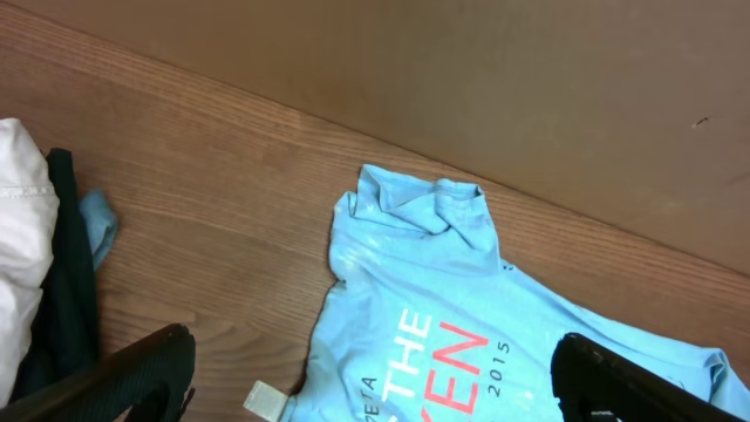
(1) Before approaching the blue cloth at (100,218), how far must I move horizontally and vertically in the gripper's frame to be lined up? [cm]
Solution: The alignment correction needed for the blue cloth at (100,218) in the end effector's frame is 24.5 centimetres to the left and 8.1 centimetres down.
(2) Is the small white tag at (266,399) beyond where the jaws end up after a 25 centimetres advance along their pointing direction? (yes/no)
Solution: no
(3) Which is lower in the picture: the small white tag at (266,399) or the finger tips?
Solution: The small white tag at (266,399) is lower in the picture.
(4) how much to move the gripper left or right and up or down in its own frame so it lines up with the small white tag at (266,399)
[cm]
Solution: It's 10.5 centimetres to the left and 24.9 centimetres down in the gripper's frame.
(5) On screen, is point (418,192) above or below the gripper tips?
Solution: Point (418,192) appears above the gripper tips in the picture.
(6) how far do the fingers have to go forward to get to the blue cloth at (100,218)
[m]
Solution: Close to 0.227 metres.
